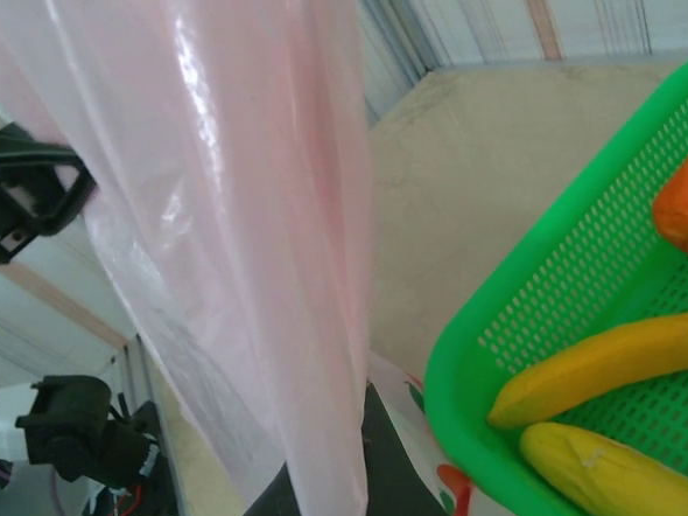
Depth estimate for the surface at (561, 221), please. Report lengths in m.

0.315 meters.

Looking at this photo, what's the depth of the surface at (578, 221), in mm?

Looks like 317 millimeters.

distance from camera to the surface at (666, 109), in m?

That's 0.333 meters.

